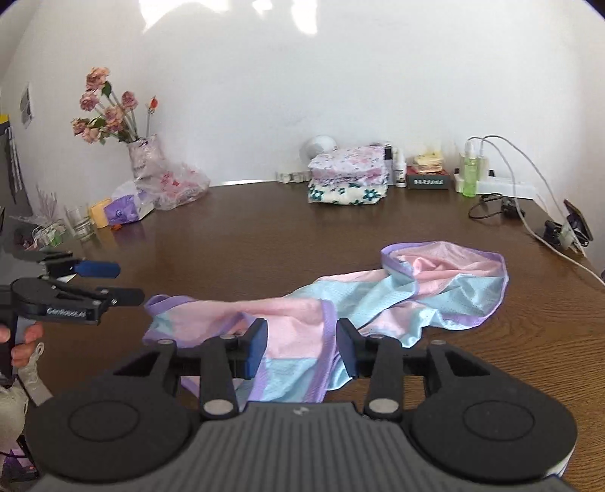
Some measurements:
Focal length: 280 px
Give me the range from the camera to the spot at (162, 108). (in millimetres) No need to be exact. Answer in JSON.

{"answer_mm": 842}

Give me the range from the camera to the spot at (527, 120). (in millimetres) No need to be exact. Answer in JSON.

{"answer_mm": 496}

Give me the range from the camera to the spot at (362, 291). (in millimetres) No need to be exact. Answer in JSON.

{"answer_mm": 308}

Give me the range from the camera to the spot at (294, 41). (in millimetres) No need to be exact. Answer in JSON.

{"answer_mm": 612}

Give me the range from the camera to the spot at (166, 165). (in millimetres) No need to be exact. Answer in JSON.

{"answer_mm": 886}

Give me the range from the camera to the spot at (268, 133). (in millimetres) No need to be exact. Answer in JSON.

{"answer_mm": 787}

